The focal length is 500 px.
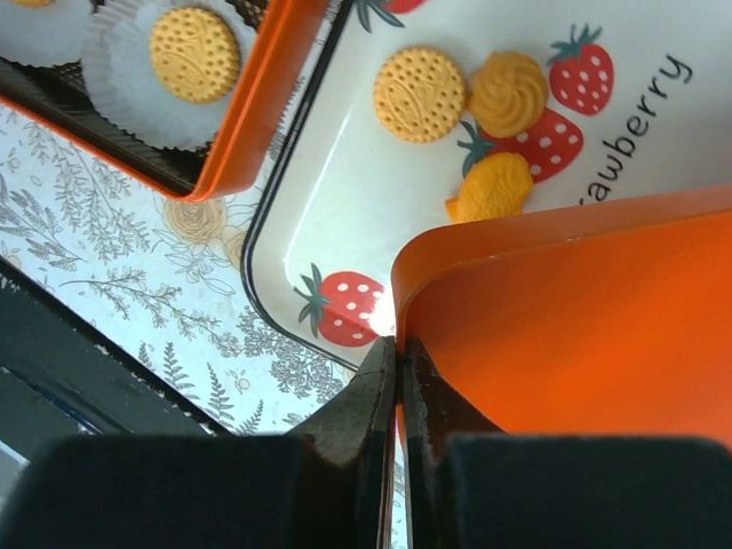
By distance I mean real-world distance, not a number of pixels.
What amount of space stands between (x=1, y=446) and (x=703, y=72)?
52.0 cm

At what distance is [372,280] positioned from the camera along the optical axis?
0.295m

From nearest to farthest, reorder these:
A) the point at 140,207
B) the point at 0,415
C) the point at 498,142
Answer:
1. the point at 498,142
2. the point at 140,207
3. the point at 0,415

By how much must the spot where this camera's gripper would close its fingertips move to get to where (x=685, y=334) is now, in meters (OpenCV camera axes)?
(0.095, 0.000, 0.006)

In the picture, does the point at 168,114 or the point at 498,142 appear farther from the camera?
the point at 168,114

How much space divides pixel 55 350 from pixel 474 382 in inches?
12.62

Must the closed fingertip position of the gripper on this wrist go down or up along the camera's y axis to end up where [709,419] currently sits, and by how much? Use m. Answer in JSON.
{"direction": "down", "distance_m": 0.038}

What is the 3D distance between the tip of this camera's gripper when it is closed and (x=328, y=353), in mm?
159

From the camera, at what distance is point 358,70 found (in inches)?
10.41

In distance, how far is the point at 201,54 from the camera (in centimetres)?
26.8

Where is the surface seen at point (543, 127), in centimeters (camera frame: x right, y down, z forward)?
(9.4, -7.8, 25.5)

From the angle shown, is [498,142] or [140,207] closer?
[498,142]

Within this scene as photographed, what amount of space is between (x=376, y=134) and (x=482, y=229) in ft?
0.548

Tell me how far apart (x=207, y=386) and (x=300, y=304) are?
9.5 cm

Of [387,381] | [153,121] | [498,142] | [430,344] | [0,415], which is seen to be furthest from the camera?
[0,415]

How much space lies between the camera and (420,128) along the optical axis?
0.257 metres

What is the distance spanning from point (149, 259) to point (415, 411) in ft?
0.927

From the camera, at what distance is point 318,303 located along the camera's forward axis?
305mm

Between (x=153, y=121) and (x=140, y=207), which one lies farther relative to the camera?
(x=140, y=207)

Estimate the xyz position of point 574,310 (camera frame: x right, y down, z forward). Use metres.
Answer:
(0.063, 0.011, 0.144)

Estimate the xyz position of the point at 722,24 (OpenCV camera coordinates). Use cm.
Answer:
(17.3, -12.2, 22.6)

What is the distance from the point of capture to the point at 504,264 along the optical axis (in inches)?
5.13

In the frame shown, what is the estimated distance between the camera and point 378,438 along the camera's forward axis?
0.073 m

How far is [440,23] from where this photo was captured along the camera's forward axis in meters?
0.252

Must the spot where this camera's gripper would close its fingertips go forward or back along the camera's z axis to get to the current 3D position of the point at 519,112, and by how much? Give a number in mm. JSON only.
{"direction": "forward", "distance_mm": 96}

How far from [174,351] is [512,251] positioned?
0.285 m

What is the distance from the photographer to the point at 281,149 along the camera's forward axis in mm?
278
